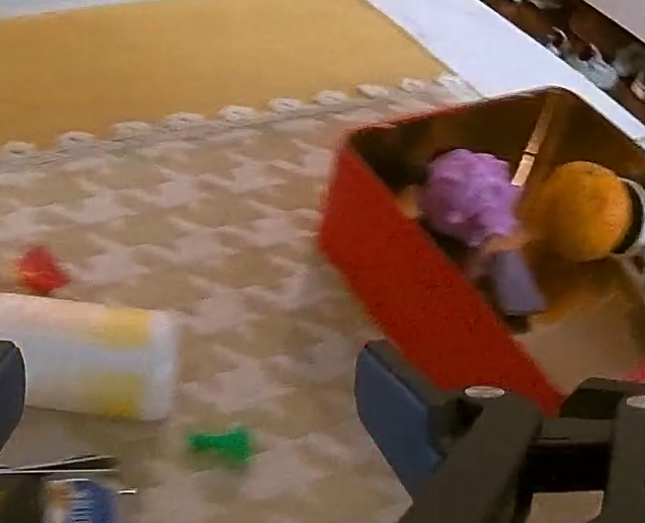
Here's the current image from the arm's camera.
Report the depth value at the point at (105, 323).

27.4 cm.

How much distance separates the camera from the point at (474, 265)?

39.2 cm.

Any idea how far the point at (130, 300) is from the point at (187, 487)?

10.1 cm.

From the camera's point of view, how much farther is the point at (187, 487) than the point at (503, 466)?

19.2 cm.

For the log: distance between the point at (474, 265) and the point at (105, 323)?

20.3 cm.

